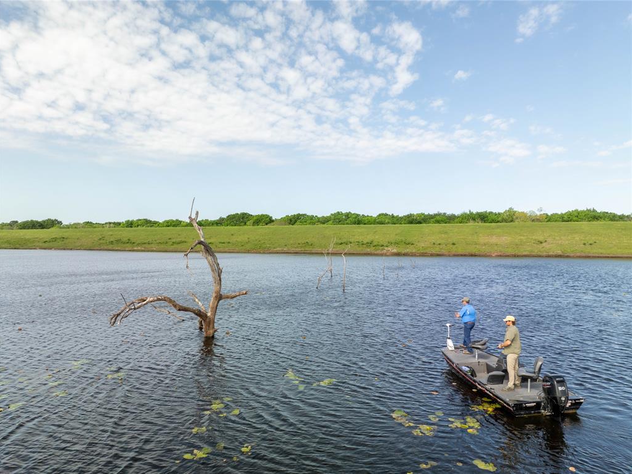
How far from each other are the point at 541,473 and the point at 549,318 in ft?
82.7

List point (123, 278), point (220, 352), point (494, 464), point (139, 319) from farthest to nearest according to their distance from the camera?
point (123, 278), point (139, 319), point (220, 352), point (494, 464)

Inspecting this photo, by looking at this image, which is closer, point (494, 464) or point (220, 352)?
point (494, 464)

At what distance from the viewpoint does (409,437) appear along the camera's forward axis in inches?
592

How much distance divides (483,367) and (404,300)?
877 inches

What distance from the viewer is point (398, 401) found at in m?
18.1

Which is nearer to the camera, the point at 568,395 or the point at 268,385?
the point at 568,395

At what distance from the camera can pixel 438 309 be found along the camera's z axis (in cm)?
3847

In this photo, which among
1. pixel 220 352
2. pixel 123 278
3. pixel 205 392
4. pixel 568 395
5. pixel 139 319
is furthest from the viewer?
pixel 123 278

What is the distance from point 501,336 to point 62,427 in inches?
1100

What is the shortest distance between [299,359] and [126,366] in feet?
35.1

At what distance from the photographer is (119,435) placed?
50.9ft

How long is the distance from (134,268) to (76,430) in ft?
228

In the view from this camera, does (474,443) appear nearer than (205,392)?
Yes

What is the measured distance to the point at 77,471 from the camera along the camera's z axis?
43.6ft

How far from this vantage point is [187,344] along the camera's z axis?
1091 inches

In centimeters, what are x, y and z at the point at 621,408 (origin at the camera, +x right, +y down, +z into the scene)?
(1389, 782, 1716)

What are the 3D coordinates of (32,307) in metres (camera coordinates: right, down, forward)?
(-30.68, 7.65, 40.84)

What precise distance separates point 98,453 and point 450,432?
13.8 m

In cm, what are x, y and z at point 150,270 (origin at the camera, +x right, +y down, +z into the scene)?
(-3335, 687, 7590)

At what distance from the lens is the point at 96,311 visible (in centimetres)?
3882

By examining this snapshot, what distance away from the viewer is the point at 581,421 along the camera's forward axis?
1616 centimetres

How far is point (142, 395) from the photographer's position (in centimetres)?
1916
